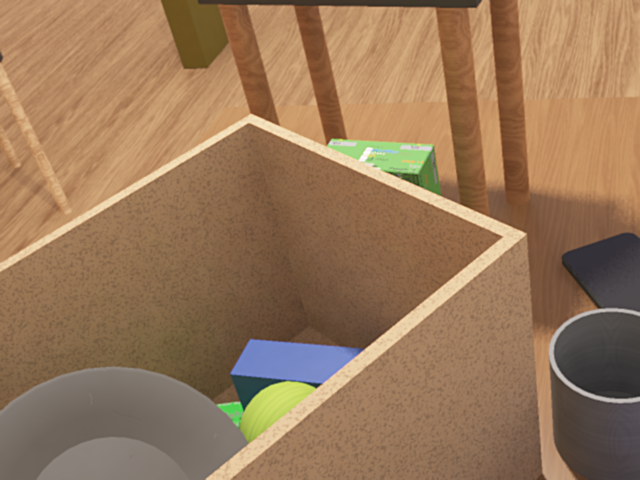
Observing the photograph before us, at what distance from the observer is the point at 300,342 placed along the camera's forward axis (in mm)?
736

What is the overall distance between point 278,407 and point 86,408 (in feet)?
0.402

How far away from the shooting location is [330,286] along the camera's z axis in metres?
0.669

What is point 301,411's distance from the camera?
0.387m

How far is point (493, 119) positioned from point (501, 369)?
53.1 cm

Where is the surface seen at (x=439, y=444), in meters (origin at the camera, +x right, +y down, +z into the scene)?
(0.069, 0.119, 0.476)

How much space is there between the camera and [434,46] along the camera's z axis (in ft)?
8.140

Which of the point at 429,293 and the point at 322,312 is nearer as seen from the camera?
the point at 429,293

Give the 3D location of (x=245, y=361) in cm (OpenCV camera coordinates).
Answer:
(-5.6, 9.2, 61.9)

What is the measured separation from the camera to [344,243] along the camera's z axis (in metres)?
0.608

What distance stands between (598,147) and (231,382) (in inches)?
18.41

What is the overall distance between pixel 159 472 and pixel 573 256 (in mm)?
419

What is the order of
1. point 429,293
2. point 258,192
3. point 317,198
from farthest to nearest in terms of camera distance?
point 258,192, point 317,198, point 429,293

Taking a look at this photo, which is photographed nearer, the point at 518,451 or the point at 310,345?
the point at 518,451

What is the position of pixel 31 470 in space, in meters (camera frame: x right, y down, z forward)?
(-0.174, 0.139, 0.495)

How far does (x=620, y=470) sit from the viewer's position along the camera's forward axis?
1.820ft

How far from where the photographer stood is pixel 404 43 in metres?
2.539

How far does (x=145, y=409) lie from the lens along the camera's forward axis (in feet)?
1.761

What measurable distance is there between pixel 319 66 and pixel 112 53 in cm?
230.8

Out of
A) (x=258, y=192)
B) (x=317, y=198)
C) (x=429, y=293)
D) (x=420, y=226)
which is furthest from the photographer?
(x=258, y=192)

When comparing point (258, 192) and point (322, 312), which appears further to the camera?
point (322, 312)

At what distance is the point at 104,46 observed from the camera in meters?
3.035

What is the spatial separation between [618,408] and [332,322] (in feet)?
0.859
